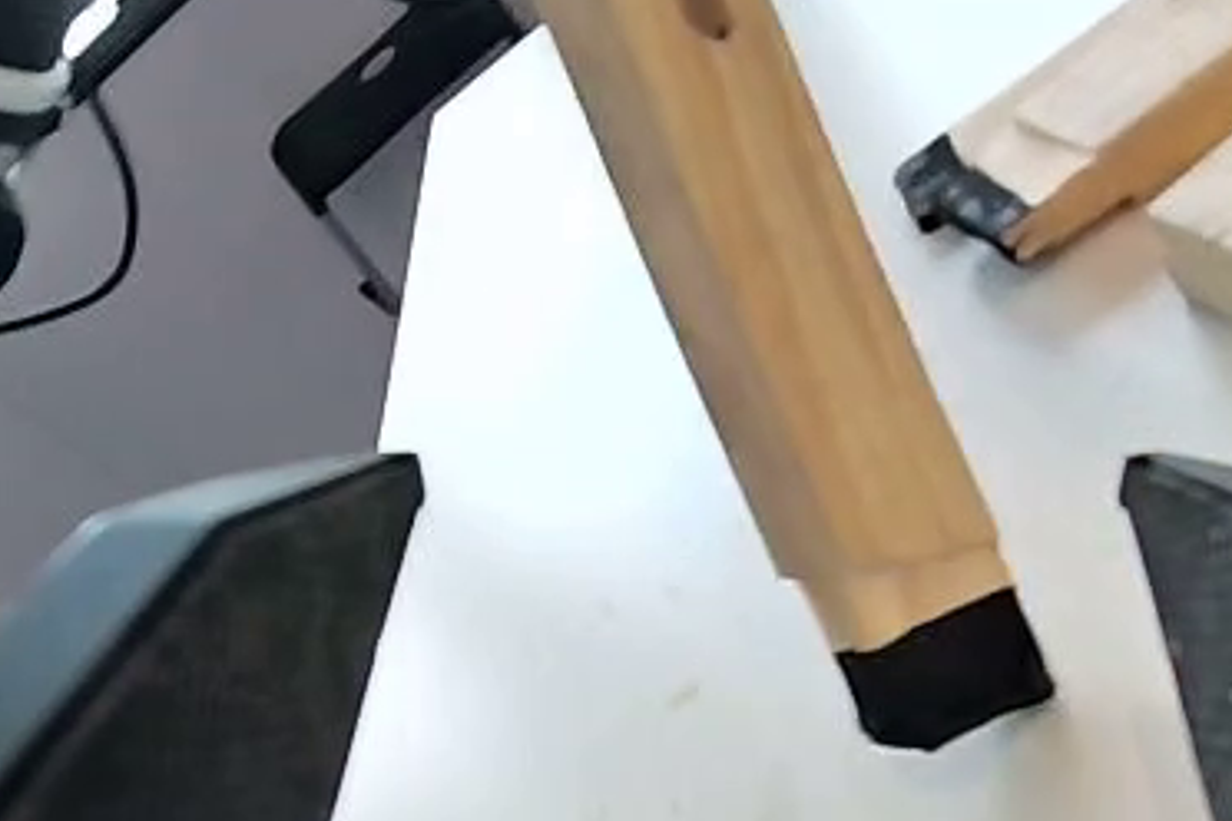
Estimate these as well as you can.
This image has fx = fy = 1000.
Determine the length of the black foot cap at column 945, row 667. About 0.030 meters, I think.
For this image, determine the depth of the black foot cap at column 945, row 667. 0.153 meters, roughly.
